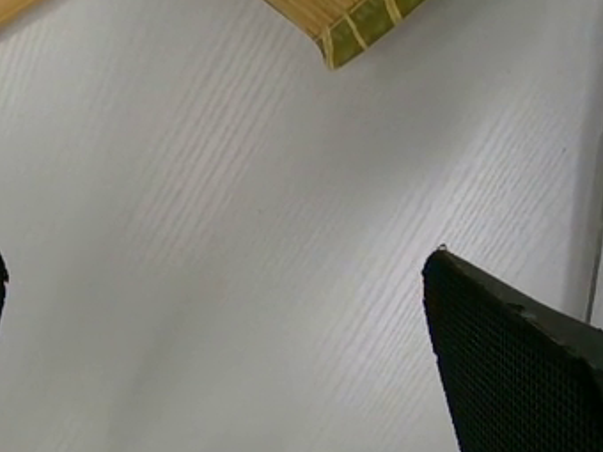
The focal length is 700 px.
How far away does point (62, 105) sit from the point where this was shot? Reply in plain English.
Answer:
Somewhere near 32.7 centimetres.
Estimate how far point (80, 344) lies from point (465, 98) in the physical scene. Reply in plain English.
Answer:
Around 22.6 centimetres.
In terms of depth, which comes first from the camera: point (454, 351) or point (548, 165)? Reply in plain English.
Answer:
Point (454, 351) is in front.
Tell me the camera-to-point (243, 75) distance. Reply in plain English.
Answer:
That's 31.0 centimetres.
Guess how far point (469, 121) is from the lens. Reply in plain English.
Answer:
It's 30.1 centimetres away.
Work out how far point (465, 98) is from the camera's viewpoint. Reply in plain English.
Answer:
That's 29.9 centimetres.
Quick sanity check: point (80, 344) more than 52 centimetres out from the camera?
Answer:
nope
